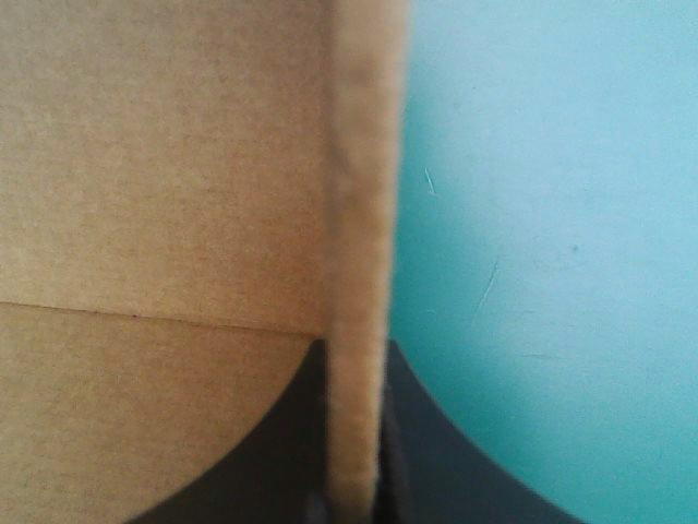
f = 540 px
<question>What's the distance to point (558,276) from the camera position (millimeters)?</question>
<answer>~252 mm.</answer>
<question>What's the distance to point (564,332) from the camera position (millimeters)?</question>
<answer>~253 mm.</answer>
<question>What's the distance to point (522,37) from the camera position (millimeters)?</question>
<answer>~248 mm.</answer>
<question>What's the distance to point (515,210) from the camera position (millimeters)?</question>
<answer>~253 mm.</answer>
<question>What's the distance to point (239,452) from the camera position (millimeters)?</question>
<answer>~75 mm.</answer>
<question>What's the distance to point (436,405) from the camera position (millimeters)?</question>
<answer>~89 mm.</answer>
